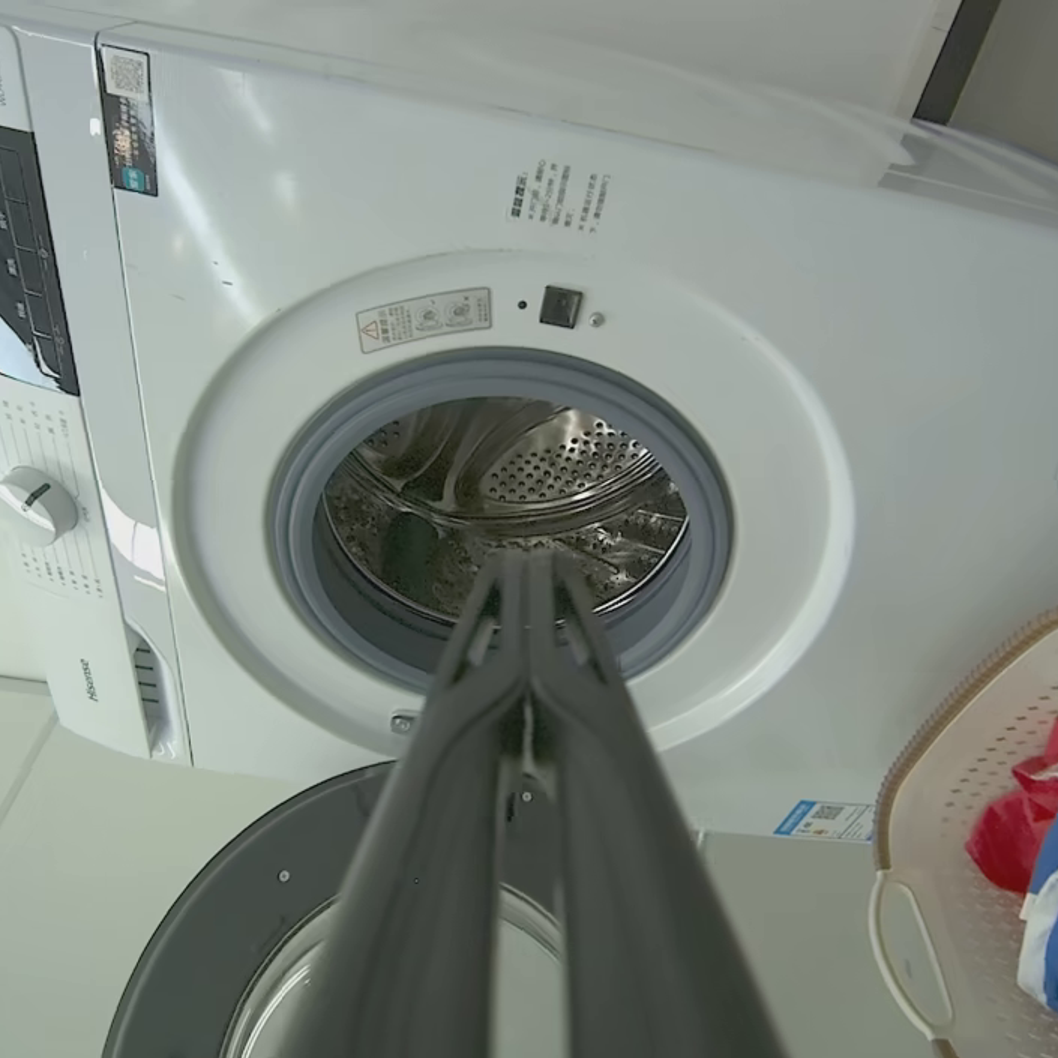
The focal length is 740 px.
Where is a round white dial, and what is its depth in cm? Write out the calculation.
Pixel: (32, 492)
Opposite edges: (13, 469), (58, 536)
Span in pixels = √((58 − 13)² + (536 − 469)²) = 81 px
Real span ≈ 5.3 cm
Depth = focal length × real span ÷ span in pixels = 740 × 5.3 ÷ 81 = 48.4 cm
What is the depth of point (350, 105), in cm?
34.5
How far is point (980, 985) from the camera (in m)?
0.510
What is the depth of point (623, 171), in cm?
36.2
